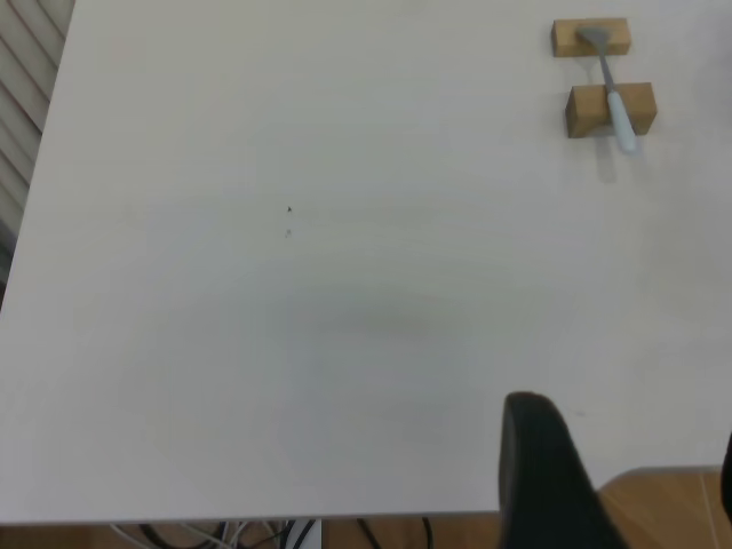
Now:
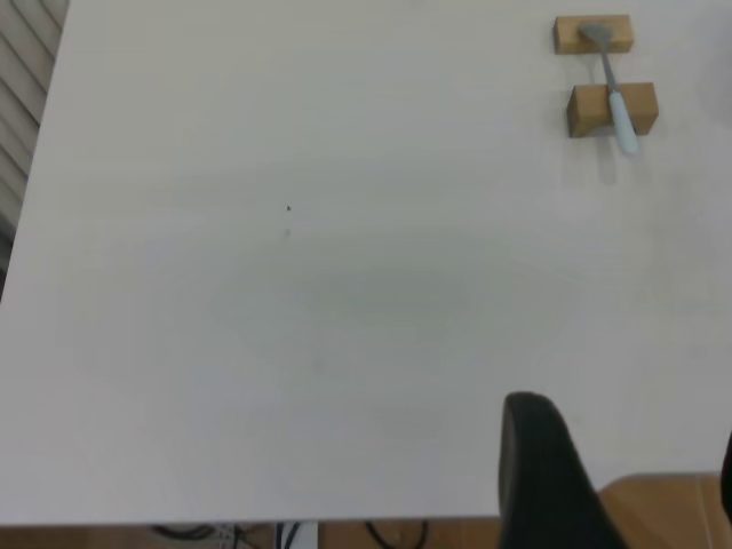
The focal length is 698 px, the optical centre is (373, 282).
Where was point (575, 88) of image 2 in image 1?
[574, 89]
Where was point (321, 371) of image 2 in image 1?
[324, 369]
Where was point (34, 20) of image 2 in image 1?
[36, 27]
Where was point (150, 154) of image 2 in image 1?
[152, 157]
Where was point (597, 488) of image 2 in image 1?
[597, 486]
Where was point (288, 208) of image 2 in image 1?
[289, 209]
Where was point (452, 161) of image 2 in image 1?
[452, 162]
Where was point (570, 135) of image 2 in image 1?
[568, 136]
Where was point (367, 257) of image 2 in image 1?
[369, 257]
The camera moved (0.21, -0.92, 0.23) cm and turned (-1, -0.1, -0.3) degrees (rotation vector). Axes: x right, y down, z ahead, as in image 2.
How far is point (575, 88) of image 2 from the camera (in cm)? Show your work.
Same point in image 1: (574, 89)
Lens distortion: small
Without the rotation = (574, 89) rotated by (1, 0.1, 0.3) degrees = (577, 77)
Shift in y = 77 − 88 = -11 px
Pixels from centre = 77 − 282 = -205 px
Depth = (focal length × move down − pixels from centre × move ahead) ÷ shift = (698 × (-0.92) − (-205) × 0.23) ÷ (-11) = (-642.16 − (-47.15)) ÷ (-11) = -595.01 ÷ (-11) = 54.1 cm
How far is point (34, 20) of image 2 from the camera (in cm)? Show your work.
Same point in image 1: (36, 27)
Lens distortion: small
Without the rotation = (36, 27) rotated by (1, 0.1, 0.3) degrees = (37, 12)
Shift in y = 12 − 20 = -8 px, too small to triangulate
Depth by eye ≈ 78.1 cm
